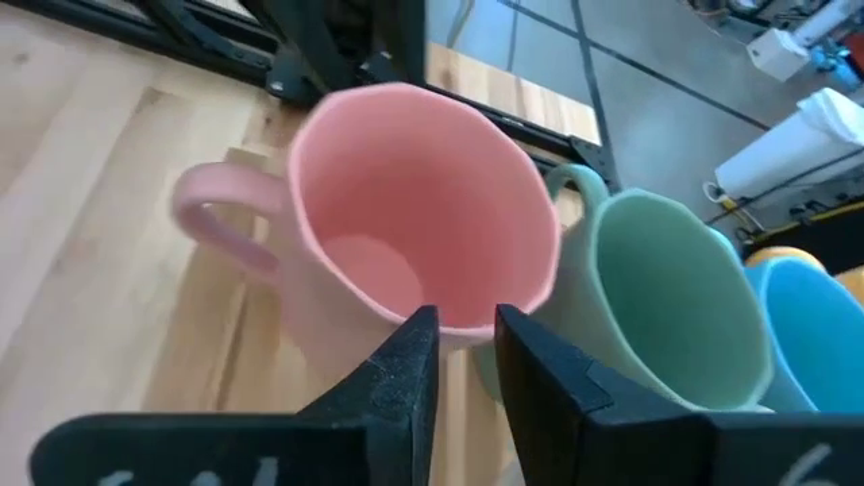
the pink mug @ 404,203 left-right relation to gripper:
Left
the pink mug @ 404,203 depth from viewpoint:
184 mm
